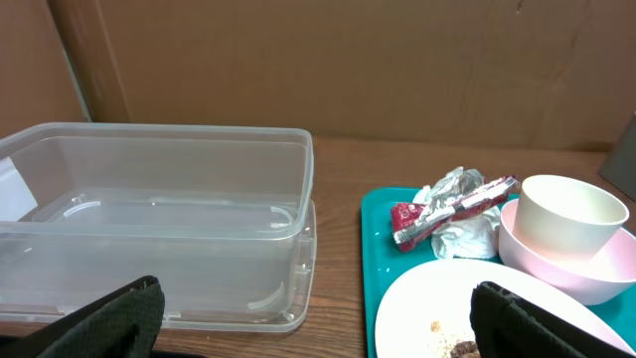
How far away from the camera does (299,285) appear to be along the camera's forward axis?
1.009 ft

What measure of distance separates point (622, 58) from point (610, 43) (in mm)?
35

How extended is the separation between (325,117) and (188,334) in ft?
1.437

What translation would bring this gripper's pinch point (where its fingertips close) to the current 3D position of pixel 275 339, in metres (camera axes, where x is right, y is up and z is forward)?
(-0.035, -0.095, 0.165)

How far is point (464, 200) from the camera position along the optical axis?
31.8 centimetres

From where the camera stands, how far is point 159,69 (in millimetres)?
588

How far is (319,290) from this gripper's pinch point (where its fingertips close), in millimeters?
220

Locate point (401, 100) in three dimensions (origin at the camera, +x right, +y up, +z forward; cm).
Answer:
(14.6, 14.1, 57.5)

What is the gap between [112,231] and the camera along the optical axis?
21.4cm

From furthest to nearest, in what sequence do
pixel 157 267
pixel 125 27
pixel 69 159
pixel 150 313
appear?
pixel 125 27, pixel 69 159, pixel 157 267, pixel 150 313

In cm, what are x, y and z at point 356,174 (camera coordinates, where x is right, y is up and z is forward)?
(5.5, 0.8, 49.5)

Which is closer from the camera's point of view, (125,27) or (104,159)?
(104,159)

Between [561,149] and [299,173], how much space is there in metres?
0.517

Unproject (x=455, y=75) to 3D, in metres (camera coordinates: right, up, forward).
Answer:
(0.229, 0.177, 0.543)

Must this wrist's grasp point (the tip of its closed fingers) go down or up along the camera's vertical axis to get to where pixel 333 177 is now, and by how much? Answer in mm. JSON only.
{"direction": "up", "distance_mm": 38}

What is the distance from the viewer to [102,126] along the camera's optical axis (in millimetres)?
367

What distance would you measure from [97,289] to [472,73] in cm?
58.4

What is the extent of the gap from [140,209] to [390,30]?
450mm

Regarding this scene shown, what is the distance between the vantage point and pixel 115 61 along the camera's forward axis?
58.8 cm

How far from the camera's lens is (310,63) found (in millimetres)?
556

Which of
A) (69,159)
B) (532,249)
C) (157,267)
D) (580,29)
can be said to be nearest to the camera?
(157,267)

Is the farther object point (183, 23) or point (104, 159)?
point (183, 23)

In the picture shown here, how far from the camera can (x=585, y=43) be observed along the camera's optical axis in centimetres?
50.2

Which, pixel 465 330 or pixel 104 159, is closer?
pixel 465 330

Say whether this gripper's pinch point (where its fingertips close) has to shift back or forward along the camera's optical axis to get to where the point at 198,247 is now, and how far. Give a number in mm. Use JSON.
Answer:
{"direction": "forward", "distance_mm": 126}

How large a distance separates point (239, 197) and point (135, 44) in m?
0.378

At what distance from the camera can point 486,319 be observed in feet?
0.289
